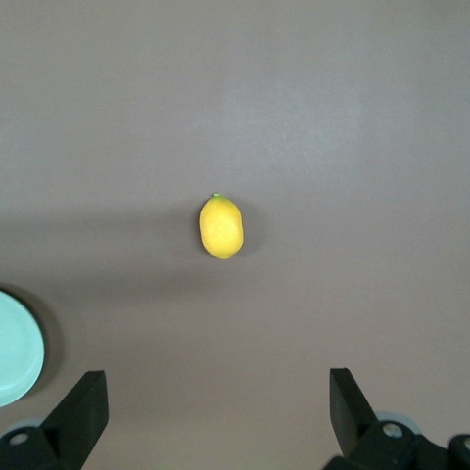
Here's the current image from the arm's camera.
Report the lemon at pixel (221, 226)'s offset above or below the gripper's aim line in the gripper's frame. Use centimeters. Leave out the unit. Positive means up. 3.2
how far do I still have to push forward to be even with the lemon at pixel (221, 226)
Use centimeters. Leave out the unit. 35.3
